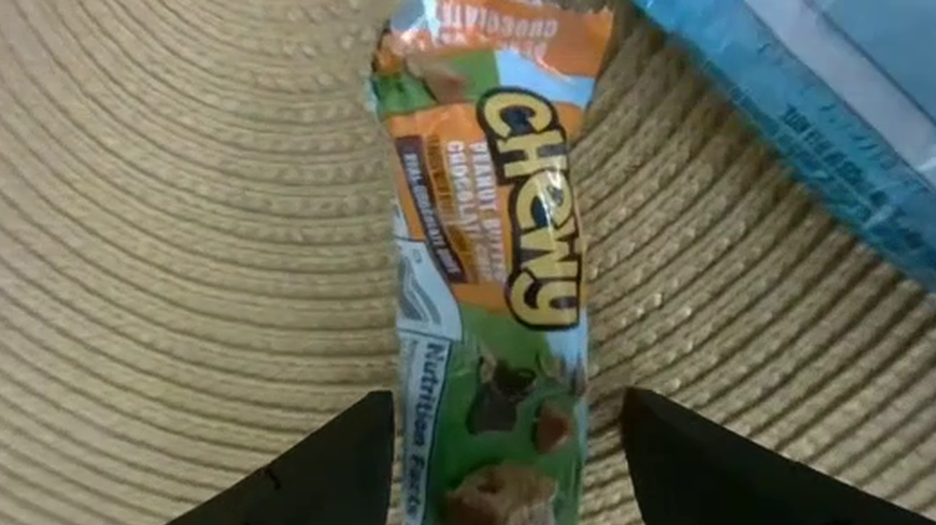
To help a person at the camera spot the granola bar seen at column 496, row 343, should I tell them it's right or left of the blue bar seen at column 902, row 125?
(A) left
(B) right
A
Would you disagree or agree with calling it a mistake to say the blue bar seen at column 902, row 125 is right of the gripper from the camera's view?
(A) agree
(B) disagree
B
